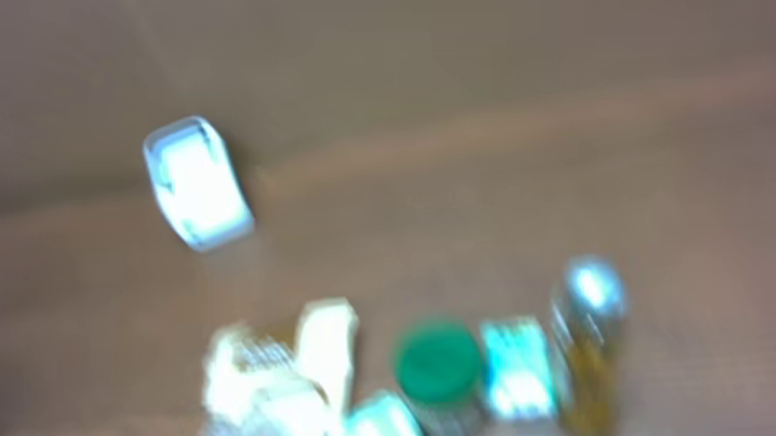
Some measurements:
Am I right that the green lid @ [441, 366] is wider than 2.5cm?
yep

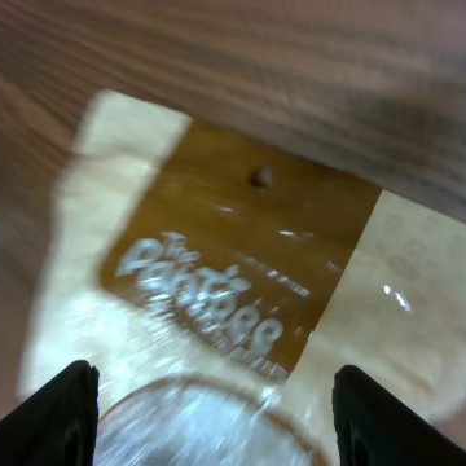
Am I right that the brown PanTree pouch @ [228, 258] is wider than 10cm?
nope

